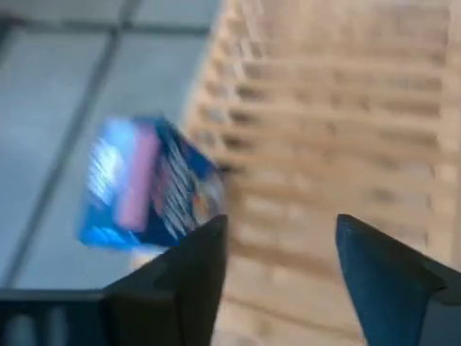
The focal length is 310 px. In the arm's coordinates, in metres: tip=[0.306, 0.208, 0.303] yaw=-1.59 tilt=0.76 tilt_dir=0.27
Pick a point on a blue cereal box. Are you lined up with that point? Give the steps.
Blue cereal box: pixel (155, 193)
Going straight down, the gripper lands at: (322, 265)
Gap right in the image ≈ -0.077 m
Gap up in the image ≈ 0.030 m
Image right, in the arm's axes = (cos(yaw), sin(yaw)) = (cos(-1.59), sin(-1.59)) = (-0.019, -1.000)
Image up, in the arm's axes = (-sin(yaw), cos(yaw)) = (1.000, -0.019)
Move = gap right · image right + gap up · image up = -0.077 · (-0.019, -1.000) + 0.030 · (1.000, -0.019) = (0.031, 0.076) m
Goal = tip + move = (0.306, 0.208) + (0.031, 0.076) = (0.337, 0.284) m
Distance to move = √(0.031² + 0.076²) = 0.082 m
Lined up (within 0.02 m)? 0.082 ≥ 0.02, so no
